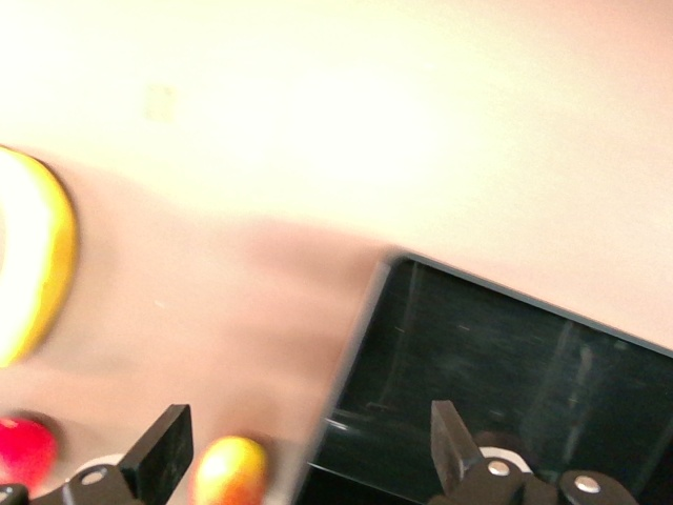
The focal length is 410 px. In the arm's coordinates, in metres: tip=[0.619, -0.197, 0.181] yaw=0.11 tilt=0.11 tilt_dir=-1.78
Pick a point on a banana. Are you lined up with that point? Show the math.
Banana: pixel (38, 263)
Going straight down, the gripper lands at: (335, 288)
Offset right in the picture ~ -0.238 m
Offset up in the picture ~ 0.031 m
Picture right, in the arm's axes = (cos(yaw), sin(yaw)) = (cos(0.11), sin(0.11)) = (0.994, 0.110)
Picture up, in the arm's axes = (-sin(yaw), cos(yaw)) = (-0.110, 0.994)
Move = offset right * picture right + offset up * picture up = -0.238 * (0.994, 0.110) + 0.031 * (-0.110, 0.994) = (-0.240, 0.005) m
Goal = tip + move = (0.619, -0.197) + (-0.240, 0.005) = (0.379, -0.192) m
Length of the move = sqrt((-0.240)**2 + 0.005**2) = 0.240 m
Lined up (within 0.02 m)? 0.240 >= 0.02, so no
